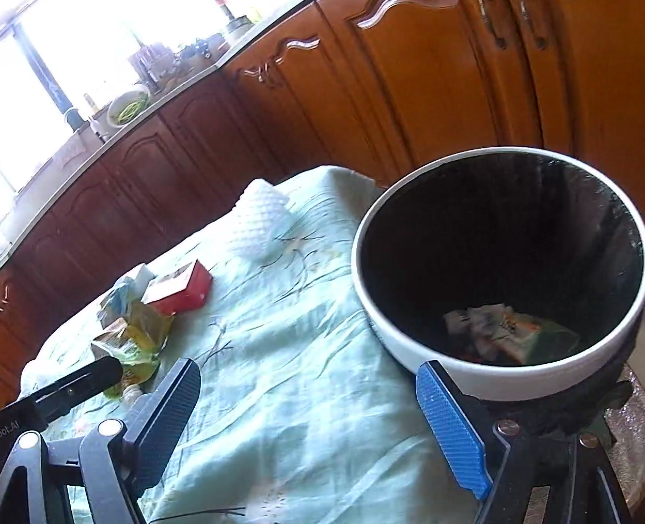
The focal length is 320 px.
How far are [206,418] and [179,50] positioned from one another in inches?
78.38

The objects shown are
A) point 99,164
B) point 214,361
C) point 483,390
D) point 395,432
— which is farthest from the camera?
point 99,164

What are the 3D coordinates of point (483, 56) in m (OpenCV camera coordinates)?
(0.285, -0.360, 0.417)

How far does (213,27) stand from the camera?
1.701 m

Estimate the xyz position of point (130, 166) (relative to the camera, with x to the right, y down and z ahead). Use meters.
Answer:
(-0.899, -0.466, 1.258)

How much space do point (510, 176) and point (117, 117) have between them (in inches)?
78.64

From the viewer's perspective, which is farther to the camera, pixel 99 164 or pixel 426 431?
pixel 99 164

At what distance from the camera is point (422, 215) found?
0.841ft

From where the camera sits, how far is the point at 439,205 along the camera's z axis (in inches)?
10.15

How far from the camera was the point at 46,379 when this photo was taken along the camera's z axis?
329 millimetres

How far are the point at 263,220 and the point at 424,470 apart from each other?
26.2 centimetres

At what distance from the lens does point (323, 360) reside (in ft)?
0.648

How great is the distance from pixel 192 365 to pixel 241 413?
0.105m

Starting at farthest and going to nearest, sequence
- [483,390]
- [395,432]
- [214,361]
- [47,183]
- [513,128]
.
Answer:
[47,183]
[513,128]
[214,361]
[395,432]
[483,390]

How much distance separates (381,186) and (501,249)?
0.825 m

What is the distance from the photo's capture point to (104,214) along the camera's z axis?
1259 mm

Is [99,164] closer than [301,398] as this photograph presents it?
No

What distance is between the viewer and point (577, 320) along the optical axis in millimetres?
224

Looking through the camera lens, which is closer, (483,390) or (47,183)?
(483,390)

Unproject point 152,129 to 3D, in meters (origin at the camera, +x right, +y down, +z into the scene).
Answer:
(-0.788, -0.633, 1.252)

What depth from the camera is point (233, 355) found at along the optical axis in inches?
9.38

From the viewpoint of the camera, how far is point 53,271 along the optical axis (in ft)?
3.854

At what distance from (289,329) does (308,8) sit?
796mm
